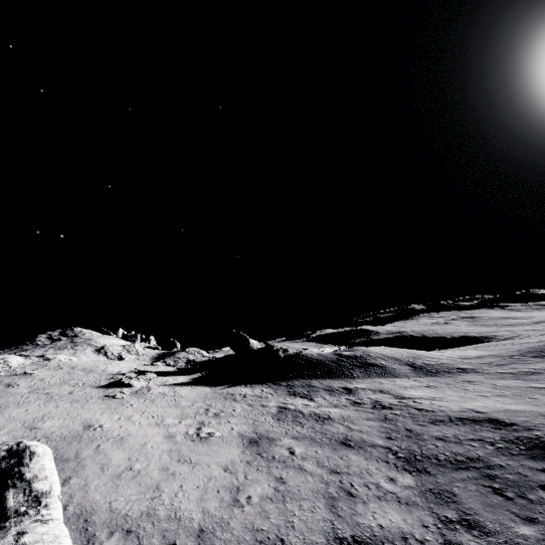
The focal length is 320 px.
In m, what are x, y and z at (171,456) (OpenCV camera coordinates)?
(-4.29, 7.85, 13.20)

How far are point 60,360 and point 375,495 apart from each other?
117 ft

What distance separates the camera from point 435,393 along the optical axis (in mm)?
20738

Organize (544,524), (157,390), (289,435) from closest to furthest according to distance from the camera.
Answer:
(544,524) → (289,435) → (157,390)

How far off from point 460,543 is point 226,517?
19.7ft

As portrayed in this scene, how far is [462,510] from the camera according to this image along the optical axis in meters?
8.50

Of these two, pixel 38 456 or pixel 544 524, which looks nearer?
pixel 544 524

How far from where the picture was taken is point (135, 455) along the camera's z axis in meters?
13.2

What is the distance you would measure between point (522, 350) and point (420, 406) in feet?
65.6

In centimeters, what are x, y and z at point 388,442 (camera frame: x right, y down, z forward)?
(499, 743, 1364)

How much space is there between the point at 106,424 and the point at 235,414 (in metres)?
7.28

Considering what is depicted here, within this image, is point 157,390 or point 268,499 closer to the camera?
point 268,499

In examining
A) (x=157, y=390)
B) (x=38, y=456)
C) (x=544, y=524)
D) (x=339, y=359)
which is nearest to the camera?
(x=544, y=524)

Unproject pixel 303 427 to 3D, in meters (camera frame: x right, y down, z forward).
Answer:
(1.60, 8.31, 16.65)

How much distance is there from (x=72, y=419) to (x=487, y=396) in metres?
23.4

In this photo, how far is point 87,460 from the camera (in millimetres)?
12616

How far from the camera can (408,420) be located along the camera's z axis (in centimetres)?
1636

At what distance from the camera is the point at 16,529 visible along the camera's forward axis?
26.0 ft

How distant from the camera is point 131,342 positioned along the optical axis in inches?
1898

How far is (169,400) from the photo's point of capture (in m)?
22.5

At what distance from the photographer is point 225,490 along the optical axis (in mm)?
10495

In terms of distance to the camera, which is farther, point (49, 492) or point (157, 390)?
point (157, 390)

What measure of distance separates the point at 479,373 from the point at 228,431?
20.1 metres
